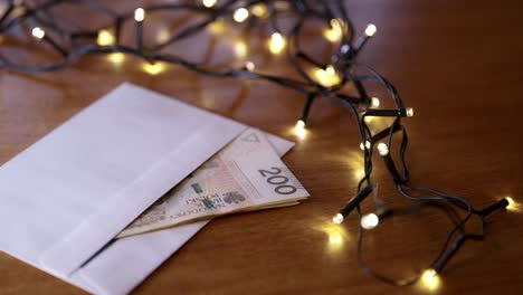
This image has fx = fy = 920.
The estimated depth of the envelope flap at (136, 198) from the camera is 0.57 m.
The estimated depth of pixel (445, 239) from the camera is 0.56 m.
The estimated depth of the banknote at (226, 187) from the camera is 0.58 m.
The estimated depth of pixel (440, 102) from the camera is 0.68 m.
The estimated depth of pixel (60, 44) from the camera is 0.72 m.
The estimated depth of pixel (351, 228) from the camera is 0.57 m.
